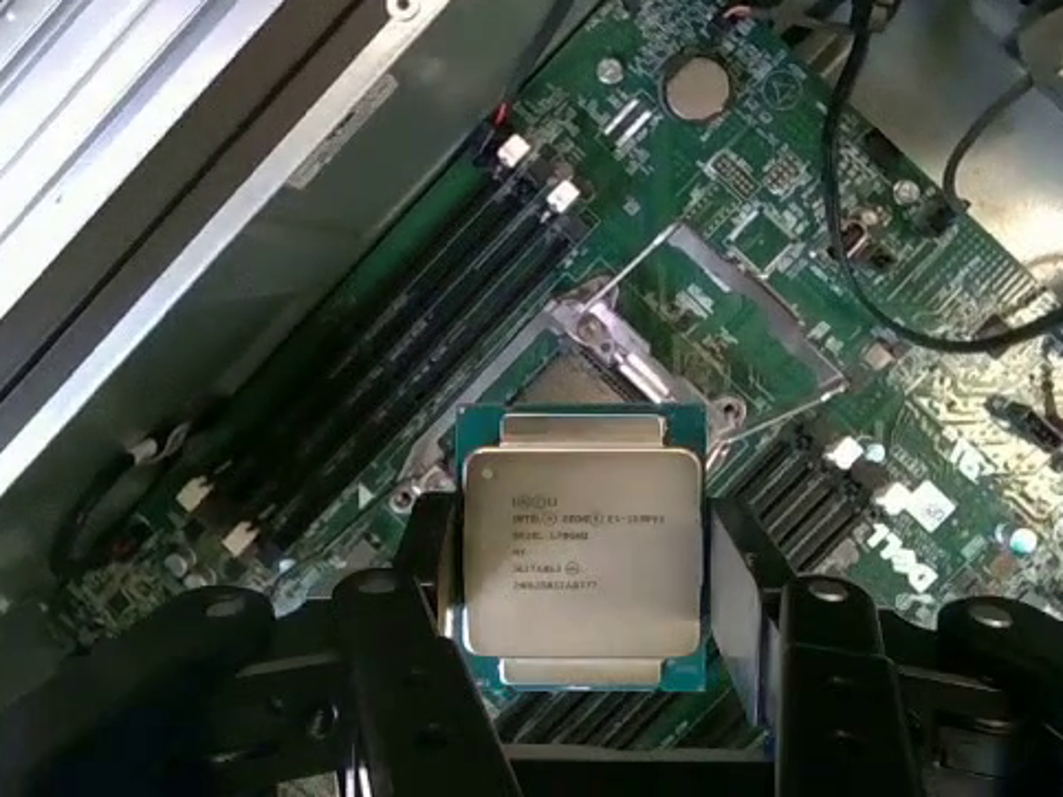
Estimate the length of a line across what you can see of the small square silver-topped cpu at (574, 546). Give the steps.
Real span ≈ 4.6 cm
Edge pixels: (573, 407), (577, 691)
Span in the image = sqrt((577 - 573)^2 + (691 - 407)^2) = 284 px
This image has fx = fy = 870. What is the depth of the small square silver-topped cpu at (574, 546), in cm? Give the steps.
Depth = focal length * real span / span in the image = 870 * 4.6 / 284 = 14.1 cm
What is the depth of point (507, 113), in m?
0.270
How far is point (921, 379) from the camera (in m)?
0.274
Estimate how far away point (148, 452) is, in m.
0.262
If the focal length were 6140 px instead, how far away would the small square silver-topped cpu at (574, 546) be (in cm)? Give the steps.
Depth = focal length * real span / span in the image = 6140 * 4.6 / 284 = 99.5 cm
